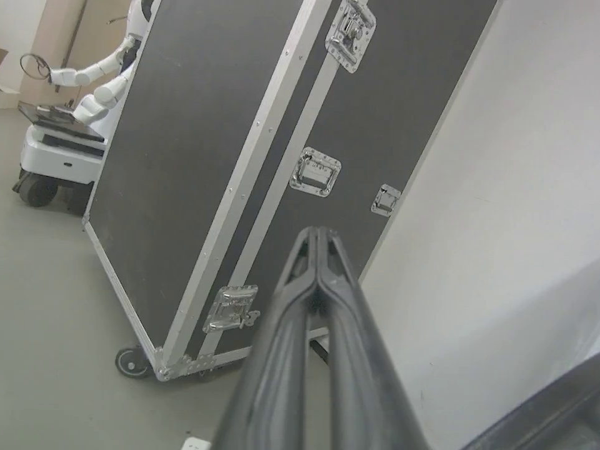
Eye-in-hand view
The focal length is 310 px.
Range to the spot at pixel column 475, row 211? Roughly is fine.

Roughly 39 inches from the viewpoint.

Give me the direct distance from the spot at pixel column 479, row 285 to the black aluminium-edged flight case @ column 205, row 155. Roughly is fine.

They're about 36 inches apart.

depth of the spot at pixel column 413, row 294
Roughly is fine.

Close to 43 inches.

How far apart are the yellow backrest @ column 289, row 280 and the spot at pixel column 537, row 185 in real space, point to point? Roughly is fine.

This image doesn't seem to have a yellow backrest in it.

